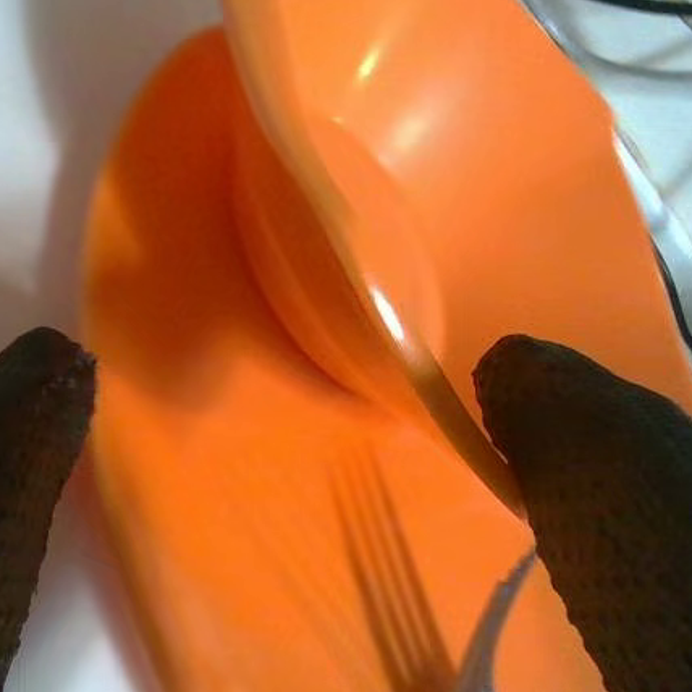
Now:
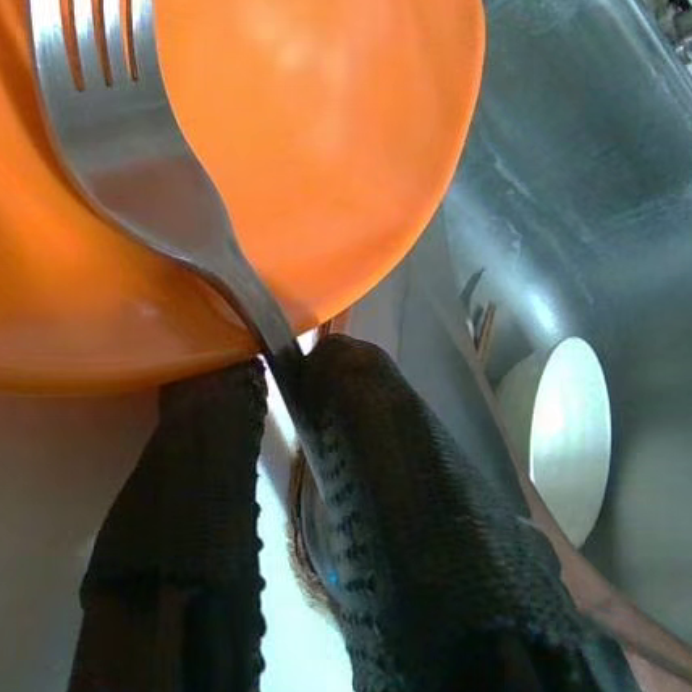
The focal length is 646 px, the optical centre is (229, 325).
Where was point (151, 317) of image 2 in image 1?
out of view
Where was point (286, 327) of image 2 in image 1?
out of view
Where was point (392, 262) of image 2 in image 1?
out of view
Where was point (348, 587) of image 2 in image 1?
on the gripper
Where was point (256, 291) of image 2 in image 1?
out of view
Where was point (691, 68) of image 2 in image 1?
out of view
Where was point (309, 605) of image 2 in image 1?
out of view
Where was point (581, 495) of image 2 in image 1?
out of view
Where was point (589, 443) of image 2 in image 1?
out of view
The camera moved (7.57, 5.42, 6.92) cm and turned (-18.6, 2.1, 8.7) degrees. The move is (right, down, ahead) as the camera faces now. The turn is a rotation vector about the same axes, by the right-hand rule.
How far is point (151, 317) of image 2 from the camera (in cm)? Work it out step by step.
Match in image 1: out of view, so can't triangulate
Depth ≈ 9.7 cm
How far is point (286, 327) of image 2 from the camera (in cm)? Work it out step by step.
Match in image 1: out of view, so can't triangulate
Depth ≈ 10.1 cm
